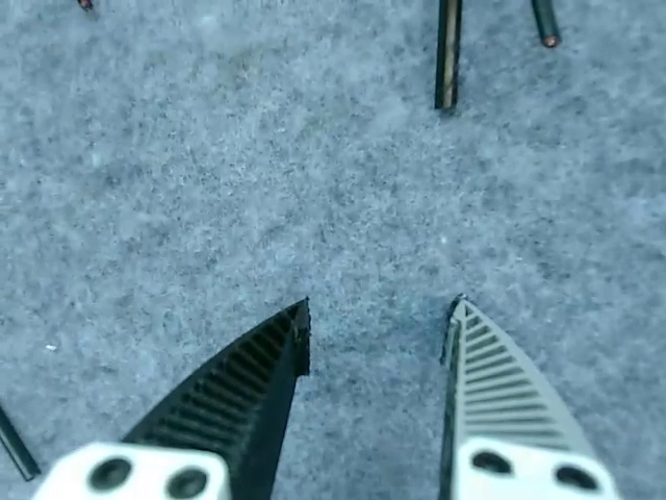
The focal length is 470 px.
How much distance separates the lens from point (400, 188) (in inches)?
4.72

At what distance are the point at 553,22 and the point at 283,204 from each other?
0.248ft

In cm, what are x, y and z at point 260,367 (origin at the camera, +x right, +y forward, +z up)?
(-1.6, 10.2, -2.5)

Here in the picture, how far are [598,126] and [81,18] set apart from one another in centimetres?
14.2

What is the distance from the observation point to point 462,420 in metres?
0.08

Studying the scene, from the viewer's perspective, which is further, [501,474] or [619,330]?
[619,330]

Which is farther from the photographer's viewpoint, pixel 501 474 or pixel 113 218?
pixel 113 218

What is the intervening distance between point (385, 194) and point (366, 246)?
14 millimetres

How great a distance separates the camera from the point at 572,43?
107 millimetres

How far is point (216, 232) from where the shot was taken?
0.439 ft

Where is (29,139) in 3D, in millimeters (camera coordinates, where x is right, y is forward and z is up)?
(-93, 145, 34)

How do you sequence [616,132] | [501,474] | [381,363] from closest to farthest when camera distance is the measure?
[501,474]
[616,132]
[381,363]

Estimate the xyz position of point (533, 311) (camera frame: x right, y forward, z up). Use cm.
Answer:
(4.9, 11.6, -1.5)

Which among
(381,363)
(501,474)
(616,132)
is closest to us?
(501,474)

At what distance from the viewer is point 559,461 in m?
0.07

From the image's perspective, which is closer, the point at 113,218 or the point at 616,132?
the point at 616,132

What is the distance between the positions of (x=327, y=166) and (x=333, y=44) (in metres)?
0.03

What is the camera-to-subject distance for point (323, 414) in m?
0.13

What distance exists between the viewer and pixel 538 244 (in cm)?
11.4

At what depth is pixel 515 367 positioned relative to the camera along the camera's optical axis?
0.10 metres

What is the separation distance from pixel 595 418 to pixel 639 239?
0.04 meters

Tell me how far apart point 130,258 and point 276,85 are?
0.07 m

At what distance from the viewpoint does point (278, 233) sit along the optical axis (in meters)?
0.13
